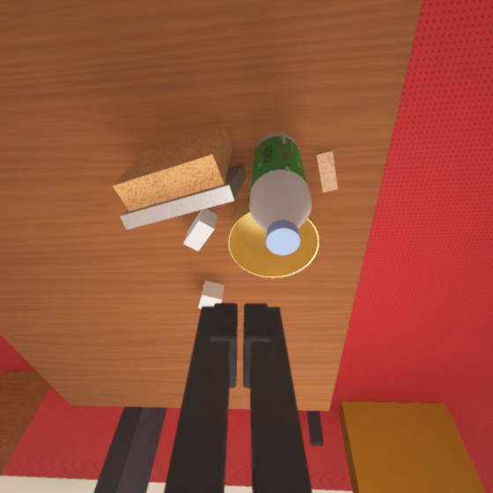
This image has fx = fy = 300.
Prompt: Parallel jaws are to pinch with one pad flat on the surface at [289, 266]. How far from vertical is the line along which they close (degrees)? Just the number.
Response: 86

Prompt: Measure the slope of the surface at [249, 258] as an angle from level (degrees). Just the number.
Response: 84

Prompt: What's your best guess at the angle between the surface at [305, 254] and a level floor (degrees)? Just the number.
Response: 85

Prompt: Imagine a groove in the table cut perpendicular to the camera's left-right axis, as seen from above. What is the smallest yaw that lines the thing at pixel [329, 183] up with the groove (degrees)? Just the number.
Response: 21

